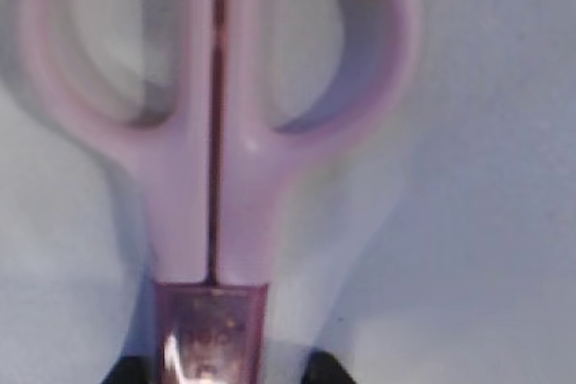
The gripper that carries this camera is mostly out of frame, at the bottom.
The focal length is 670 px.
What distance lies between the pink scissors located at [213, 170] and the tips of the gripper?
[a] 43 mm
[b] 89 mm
a
